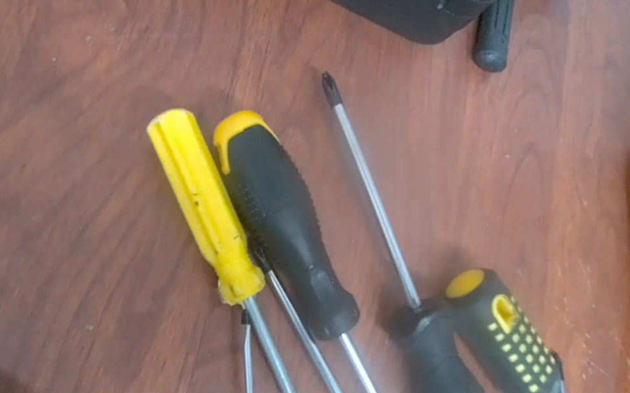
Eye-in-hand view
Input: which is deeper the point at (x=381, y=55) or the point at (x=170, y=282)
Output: point at (x=381, y=55)
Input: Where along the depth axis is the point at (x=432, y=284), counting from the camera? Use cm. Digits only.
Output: 20.5
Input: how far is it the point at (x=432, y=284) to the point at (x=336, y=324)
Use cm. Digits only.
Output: 6.3
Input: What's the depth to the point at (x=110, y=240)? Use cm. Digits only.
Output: 15.7
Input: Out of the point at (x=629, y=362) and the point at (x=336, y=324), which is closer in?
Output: point at (x=336, y=324)
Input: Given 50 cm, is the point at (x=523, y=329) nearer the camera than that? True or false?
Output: True
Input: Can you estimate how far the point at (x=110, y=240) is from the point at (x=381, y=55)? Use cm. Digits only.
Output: 14.6
